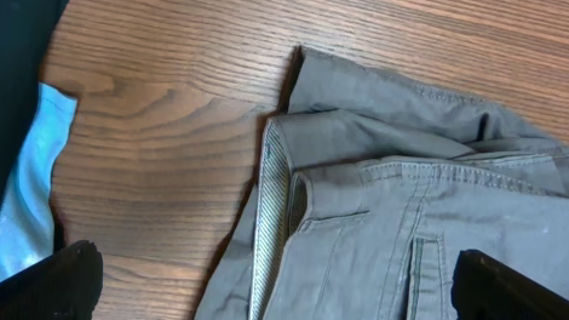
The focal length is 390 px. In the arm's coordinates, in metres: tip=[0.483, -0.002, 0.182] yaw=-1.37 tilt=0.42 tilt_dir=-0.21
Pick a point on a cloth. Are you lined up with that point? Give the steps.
Cloth: at (412, 176)
Spot straight below the gripper: (232, 153)
Error right in the image ≈ 0.119 m
Error up in the image ≈ -0.013 m
Image right, in the arm's axes = (cos(yaw), sin(yaw)) = (cos(-1.37), sin(-1.37)) = (0.199, -0.980)
Image up, in the arm's axes = (-sin(yaw), cos(yaw)) = (0.980, 0.199)
Move = error right × image right + error up × image up = 0.119 × (0.199, -0.980) + (-0.013) × (0.980, 0.199) = (0.011, -0.119) m
Goal = tip + move = (0.483, -0.002) + (0.011, -0.119) = (0.494, -0.121) m
Distance to move = √(0.011² + (-0.119)²) = 0.120 m
Lined up (within 0.02 m)? 0.120 ≥ 0.02, so no
